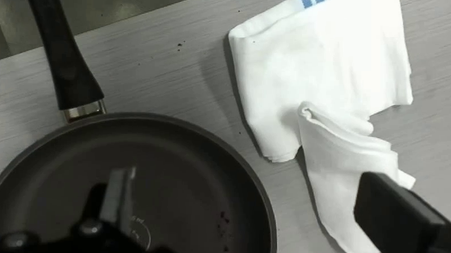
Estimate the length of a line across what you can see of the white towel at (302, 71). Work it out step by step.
Physical size ≈ 19.5 cm
Endpoints: (241, 100), (402, 25)
Size in the image = √((402 − 241)² + (100 − 25)²) = 178 px
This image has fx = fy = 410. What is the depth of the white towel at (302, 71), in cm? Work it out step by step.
Distance from the camera = focal length × physical size / size in the image = 410 × 19.5 / 178 = 44.9 cm
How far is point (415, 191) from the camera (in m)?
0.52
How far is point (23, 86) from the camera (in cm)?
43.7
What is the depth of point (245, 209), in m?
0.48
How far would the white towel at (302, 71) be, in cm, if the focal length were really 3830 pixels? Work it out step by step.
Distance from the camera = focal length × physical size / size in the image = 3830 × 19.5 / 178 = 419.6 cm
